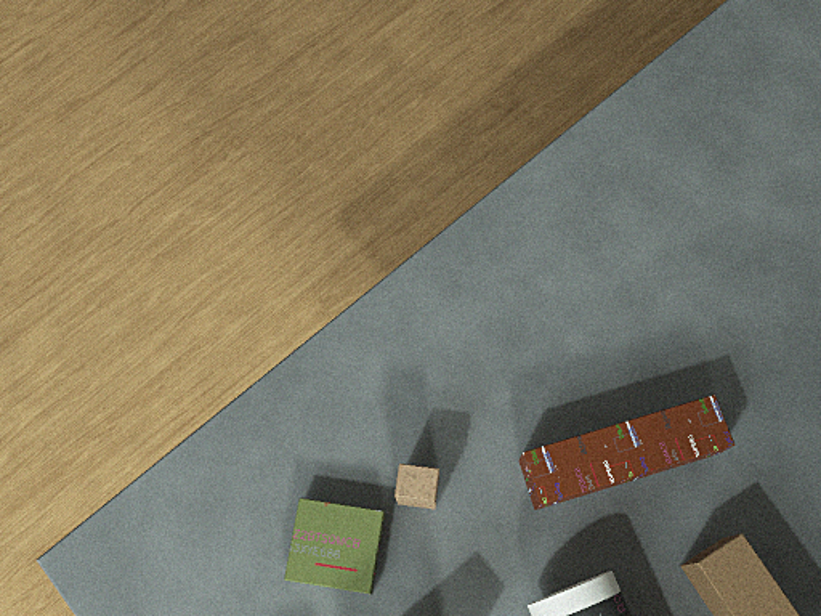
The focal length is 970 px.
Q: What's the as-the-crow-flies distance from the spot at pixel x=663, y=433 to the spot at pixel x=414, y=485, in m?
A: 0.188 m
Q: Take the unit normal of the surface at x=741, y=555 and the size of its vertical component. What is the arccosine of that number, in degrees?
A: 0 deg
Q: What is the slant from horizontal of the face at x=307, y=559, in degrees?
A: 0 deg
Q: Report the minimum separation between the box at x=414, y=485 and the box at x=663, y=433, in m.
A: 0.064 m
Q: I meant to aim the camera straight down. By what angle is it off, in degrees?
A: 17 deg
